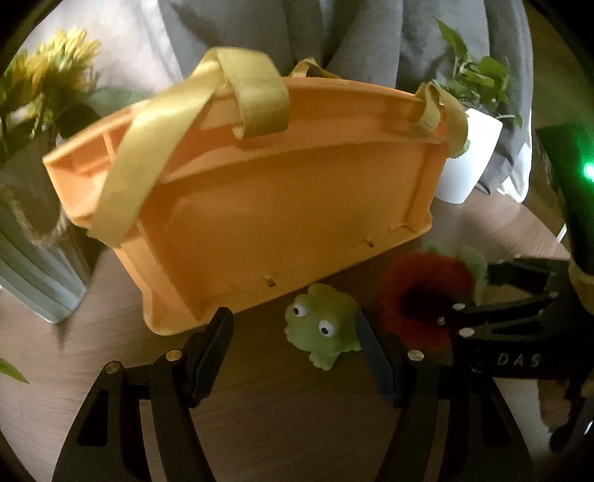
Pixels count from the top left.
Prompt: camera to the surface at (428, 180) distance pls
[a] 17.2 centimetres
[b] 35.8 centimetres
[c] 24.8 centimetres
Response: a

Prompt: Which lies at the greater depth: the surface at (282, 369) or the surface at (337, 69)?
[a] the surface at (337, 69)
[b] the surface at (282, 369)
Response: a

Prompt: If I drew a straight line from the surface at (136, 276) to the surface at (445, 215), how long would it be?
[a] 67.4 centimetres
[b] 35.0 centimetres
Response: b

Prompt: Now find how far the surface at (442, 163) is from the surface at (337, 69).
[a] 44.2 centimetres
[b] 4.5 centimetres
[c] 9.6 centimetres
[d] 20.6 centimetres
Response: d

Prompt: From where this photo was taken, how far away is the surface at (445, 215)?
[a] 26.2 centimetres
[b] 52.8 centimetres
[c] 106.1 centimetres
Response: a

